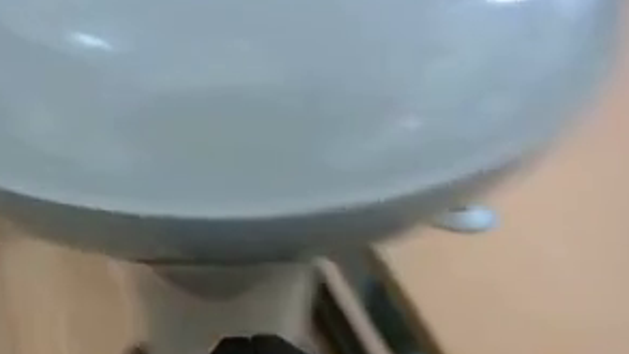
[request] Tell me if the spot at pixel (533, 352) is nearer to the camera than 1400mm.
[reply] yes
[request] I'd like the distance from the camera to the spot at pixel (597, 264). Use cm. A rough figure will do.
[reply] ~68cm
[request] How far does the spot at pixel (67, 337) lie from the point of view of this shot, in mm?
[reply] ~546mm
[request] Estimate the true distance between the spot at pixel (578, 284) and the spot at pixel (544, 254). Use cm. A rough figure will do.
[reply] ~4cm
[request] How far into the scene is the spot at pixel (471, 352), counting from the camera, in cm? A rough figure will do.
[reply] ~58cm
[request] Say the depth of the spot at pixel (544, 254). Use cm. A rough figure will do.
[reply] ~68cm
